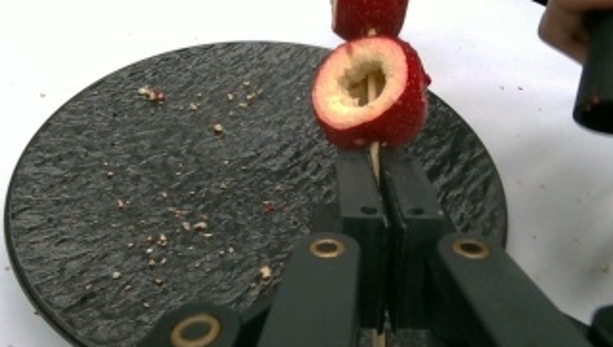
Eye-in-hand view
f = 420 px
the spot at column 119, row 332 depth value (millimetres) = 129
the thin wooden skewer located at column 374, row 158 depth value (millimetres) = 99
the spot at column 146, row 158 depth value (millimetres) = 196
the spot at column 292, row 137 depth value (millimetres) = 221
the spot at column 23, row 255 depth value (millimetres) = 143
